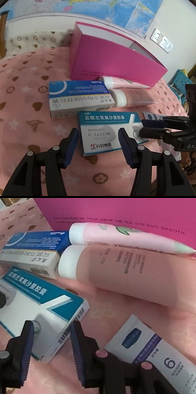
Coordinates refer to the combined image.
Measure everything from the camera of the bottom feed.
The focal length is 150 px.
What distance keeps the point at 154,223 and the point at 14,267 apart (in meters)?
0.177

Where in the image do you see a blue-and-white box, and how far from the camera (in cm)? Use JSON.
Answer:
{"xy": [33, 250], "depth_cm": 17.0}

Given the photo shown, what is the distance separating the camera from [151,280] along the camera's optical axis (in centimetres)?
11.7

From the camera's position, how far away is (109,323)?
13.5cm

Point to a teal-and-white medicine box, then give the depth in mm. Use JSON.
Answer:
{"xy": [43, 305], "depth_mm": 134}

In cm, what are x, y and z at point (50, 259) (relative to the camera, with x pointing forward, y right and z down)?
(15.5, -5.0, -4.0)

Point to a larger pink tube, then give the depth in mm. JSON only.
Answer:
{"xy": [145, 280], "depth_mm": 119}

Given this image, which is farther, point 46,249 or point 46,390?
point 46,249

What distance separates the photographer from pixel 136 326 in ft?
0.405

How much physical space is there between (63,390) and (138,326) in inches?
3.13

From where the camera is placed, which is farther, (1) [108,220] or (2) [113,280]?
(1) [108,220]

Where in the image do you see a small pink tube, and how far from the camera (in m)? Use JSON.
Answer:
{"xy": [127, 240], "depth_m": 0.141}

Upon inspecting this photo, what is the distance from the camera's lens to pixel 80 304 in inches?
5.05

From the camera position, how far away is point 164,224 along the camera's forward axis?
0.136m

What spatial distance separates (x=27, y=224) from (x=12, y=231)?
0.120 ft

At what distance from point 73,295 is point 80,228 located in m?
0.083

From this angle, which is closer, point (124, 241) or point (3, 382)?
point (3, 382)

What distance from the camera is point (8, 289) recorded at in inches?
5.99

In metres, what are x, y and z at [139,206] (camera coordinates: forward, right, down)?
(0.131, 0.048, -0.085)

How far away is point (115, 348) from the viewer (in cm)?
11.6

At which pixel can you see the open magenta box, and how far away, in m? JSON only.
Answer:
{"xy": [145, 200], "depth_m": 0.122}

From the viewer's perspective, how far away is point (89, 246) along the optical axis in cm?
15.1
